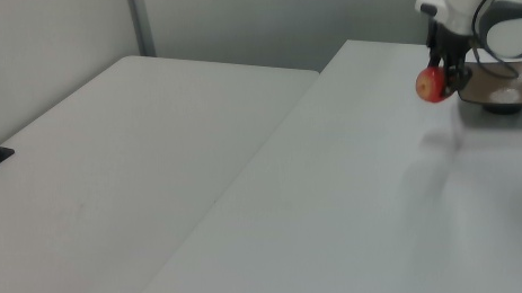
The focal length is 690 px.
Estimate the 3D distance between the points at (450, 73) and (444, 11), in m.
0.151
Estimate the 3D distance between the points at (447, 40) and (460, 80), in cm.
8.4
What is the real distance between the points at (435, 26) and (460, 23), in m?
0.140
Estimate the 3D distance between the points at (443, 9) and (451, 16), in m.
0.018
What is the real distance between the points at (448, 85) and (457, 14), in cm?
17.7
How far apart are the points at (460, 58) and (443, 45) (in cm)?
4.2
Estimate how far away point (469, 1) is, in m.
1.151
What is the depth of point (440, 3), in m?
1.197
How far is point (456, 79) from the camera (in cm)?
129.4
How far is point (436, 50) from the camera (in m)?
1.328
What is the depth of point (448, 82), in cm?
132.9
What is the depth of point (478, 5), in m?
1.155
